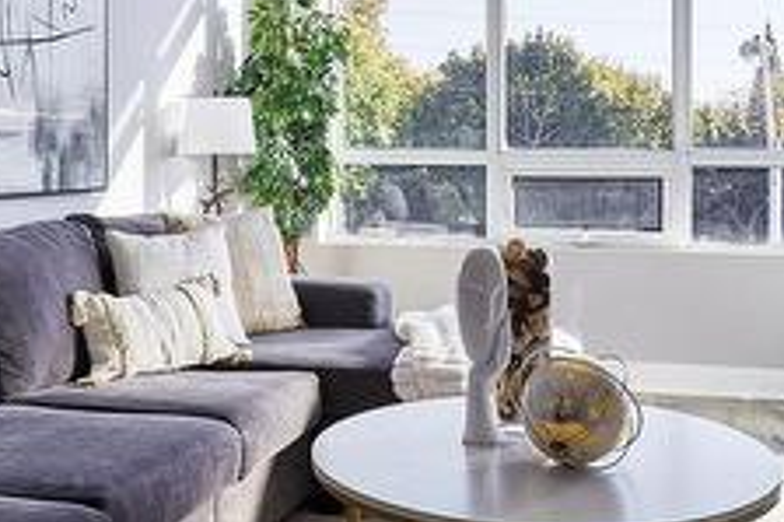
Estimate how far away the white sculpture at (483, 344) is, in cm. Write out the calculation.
Opposite edges: (478, 247), (491, 444)
True size ≈ 39.3 cm
Apparent size = √((491 - 478)² + (444 - 247)²) = 197 px
Focal length ≈ 1140 px
Depth = focal length × true size / apparent size = 1140 × 39.3 / 197 = 227.4 cm
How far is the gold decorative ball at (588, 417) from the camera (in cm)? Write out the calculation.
Opposite edges: (519, 409), (642, 409)
True size ≈ 22.8 cm
Apparent size = 642 - 519 = 123 px
Depth = focal length × true size / apparent size = 1140 × 22.8 / 123 = 211.3 cm
